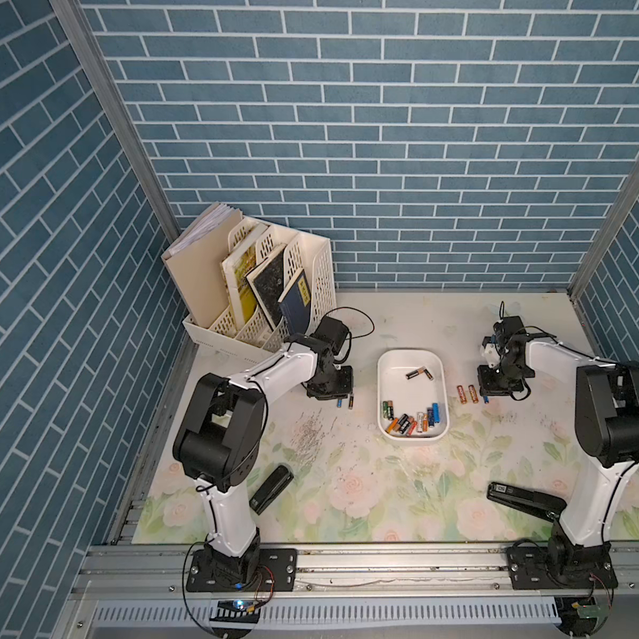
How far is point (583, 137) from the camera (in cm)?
90.8
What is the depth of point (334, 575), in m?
0.758
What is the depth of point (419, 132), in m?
0.892
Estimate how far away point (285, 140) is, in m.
0.908
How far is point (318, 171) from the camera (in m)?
0.964
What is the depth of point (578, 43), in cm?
76.6
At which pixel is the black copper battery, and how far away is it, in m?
(412, 374), 1.028 m
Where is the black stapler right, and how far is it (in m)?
(547, 505), 0.800 m
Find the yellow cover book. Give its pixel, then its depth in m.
(242, 298), 0.996 m
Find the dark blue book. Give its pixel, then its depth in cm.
(297, 302), 105.5 cm
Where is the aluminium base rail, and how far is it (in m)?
(103, 572), 0.760 m
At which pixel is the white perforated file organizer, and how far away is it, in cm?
(278, 278), 101.8 cm
